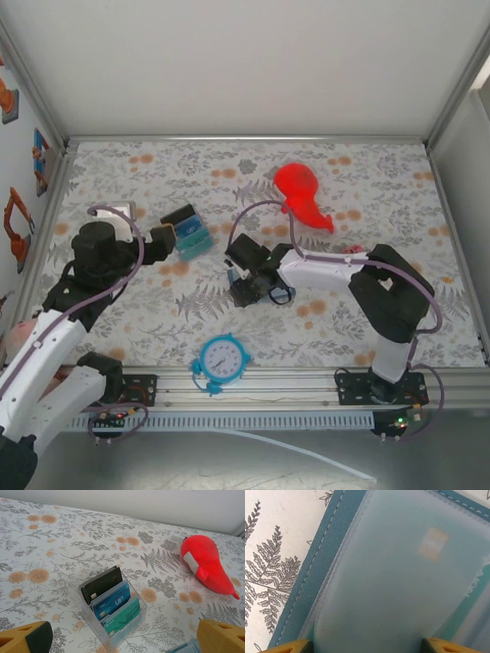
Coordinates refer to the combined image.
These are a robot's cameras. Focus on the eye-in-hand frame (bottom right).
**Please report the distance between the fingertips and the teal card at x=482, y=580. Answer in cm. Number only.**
5.3

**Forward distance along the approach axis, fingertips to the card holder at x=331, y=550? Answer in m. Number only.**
0.017

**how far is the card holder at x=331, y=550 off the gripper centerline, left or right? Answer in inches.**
0.6 left

